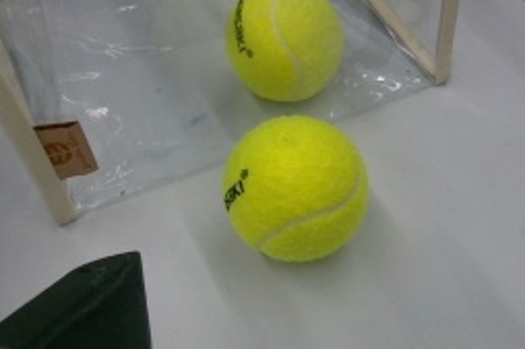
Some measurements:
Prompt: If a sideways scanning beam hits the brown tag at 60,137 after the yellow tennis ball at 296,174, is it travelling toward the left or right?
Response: left

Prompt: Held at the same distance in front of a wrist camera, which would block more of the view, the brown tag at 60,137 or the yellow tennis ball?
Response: the yellow tennis ball

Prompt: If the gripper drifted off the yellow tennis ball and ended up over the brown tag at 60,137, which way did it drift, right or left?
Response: left

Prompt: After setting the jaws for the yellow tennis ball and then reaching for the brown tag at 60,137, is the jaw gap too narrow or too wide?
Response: too wide

